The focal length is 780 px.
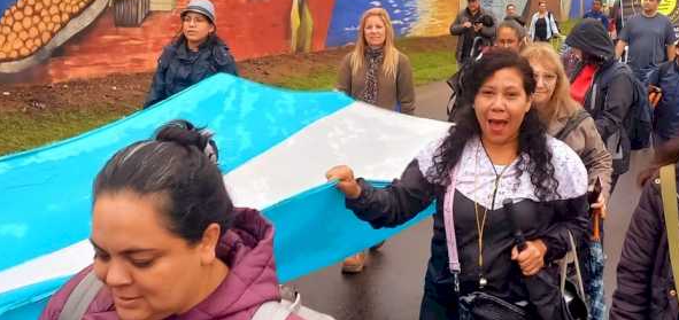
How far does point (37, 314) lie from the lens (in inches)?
107

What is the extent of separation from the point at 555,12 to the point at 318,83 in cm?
2858

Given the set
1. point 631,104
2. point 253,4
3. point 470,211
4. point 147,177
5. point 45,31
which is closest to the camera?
point 147,177

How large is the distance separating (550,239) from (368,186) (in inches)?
28.8

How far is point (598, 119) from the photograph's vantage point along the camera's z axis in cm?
455

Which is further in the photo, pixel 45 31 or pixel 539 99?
pixel 45 31

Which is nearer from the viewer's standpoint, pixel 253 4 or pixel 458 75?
pixel 458 75

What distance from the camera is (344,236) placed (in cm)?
410

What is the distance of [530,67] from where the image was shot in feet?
9.84

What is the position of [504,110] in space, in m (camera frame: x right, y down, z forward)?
(0.61, -0.18, 2.84)

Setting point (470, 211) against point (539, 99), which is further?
point (539, 99)

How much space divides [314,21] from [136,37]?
613 centimetres

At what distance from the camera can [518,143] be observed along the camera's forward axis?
2911 mm

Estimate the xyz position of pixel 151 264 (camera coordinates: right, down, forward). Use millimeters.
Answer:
(-378, 210, 1629)

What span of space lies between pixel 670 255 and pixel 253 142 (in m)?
2.83

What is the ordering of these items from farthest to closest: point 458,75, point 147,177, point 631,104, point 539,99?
point 458,75
point 631,104
point 539,99
point 147,177

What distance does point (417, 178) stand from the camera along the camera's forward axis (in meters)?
3.00

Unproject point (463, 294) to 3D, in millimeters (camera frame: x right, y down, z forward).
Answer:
(459, 495, 2888)

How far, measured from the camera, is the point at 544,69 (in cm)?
384

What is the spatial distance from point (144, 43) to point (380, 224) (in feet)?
33.3

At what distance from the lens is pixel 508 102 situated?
2857 mm

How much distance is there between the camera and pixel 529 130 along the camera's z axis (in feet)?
9.56

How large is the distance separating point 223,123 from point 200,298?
3.18m
